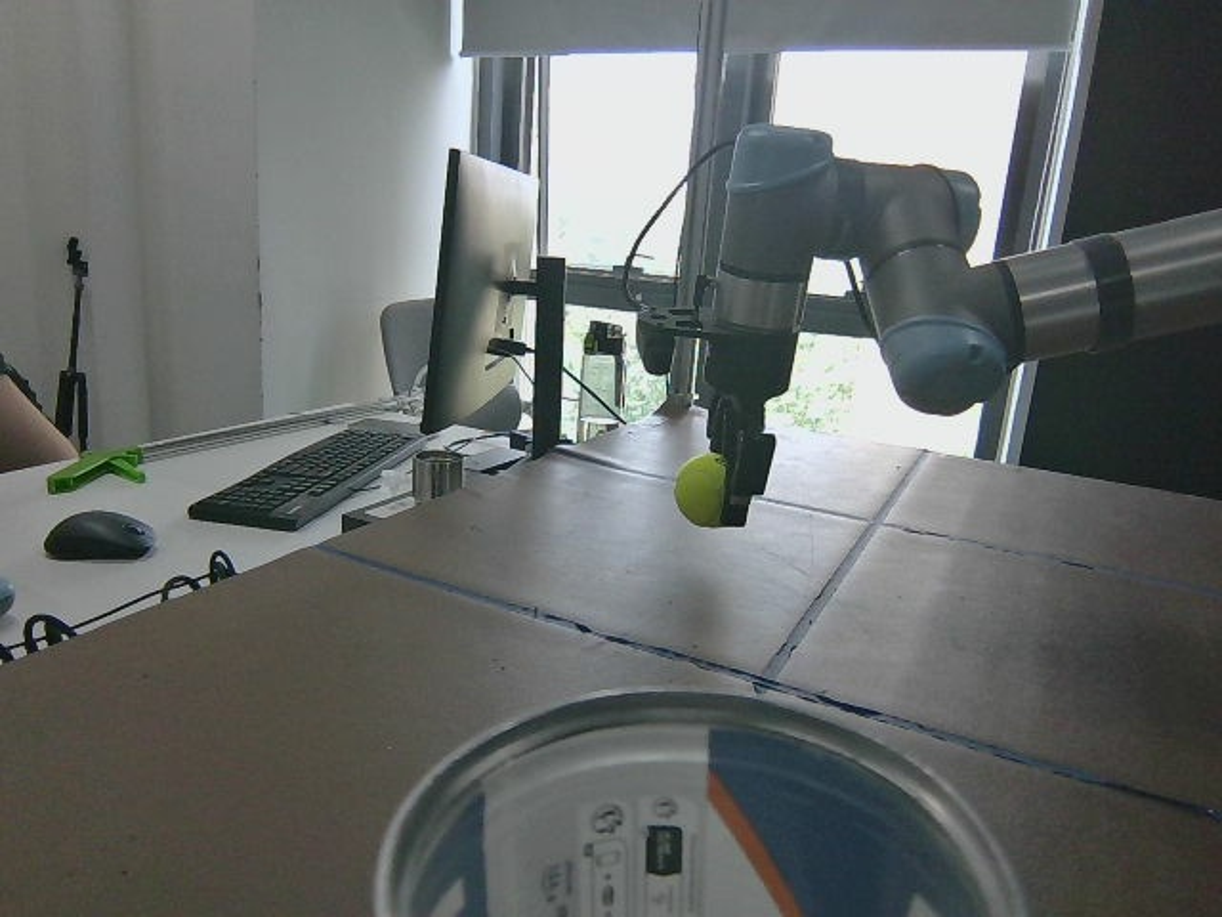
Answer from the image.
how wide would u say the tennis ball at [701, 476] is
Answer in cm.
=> roughly 4.2 centimetres
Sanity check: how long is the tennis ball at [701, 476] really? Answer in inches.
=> 2.3 inches or so.
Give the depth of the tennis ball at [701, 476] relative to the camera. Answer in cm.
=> I'd say 73.8 centimetres.
